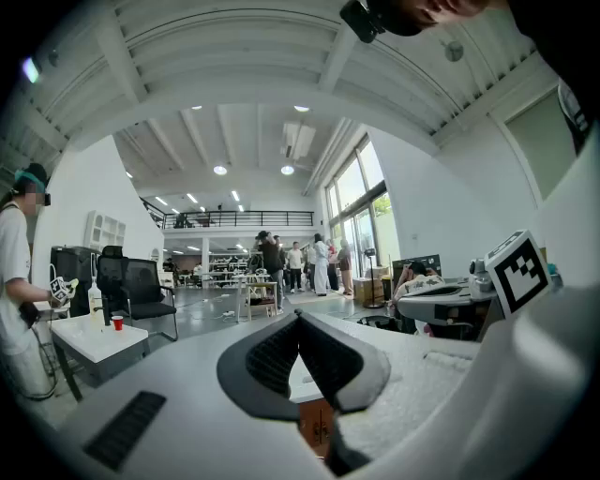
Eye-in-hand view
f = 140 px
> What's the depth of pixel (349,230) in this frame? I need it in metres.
4.70
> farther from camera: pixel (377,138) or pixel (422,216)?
pixel (377,138)
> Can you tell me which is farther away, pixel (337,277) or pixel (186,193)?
pixel (186,193)
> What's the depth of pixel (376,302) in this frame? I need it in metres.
2.54
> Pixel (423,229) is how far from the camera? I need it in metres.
1.98
